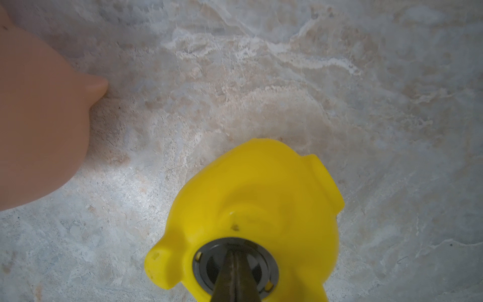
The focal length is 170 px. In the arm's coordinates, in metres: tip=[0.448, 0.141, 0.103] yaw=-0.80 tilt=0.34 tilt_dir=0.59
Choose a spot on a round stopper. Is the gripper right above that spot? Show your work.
Round stopper: at (206, 266)
Going straight down, the gripper lands at: (229, 198)
Error right in the image: about -0.015 m
Error up in the image: about -0.004 m
Image right, in the arm's axes = (cos(yaw), sin(yaw)) = (cos(-0.80), sin(-0.80)) = (0.697, -0.717)
Image up, in the arm's axes = (-sin(yaw), cos(yaw)) = (0.717, 0.697)
Move = error right * image right + error up * image up = -0.015 * (0.697, -0.717) + (-0.004) * (0.717, 0.697) = (-0.013, 0.008) m
Goal = tip + move = (0.448, 0.141) + (-0.013, 0.008) = (0.435, 0.149) m
Length of the move = sqrt((-0.013)^2 + 0.008^2) = 0.015 m
Lined up (within 0.02 m)? 0.015 < 0.02, so yes
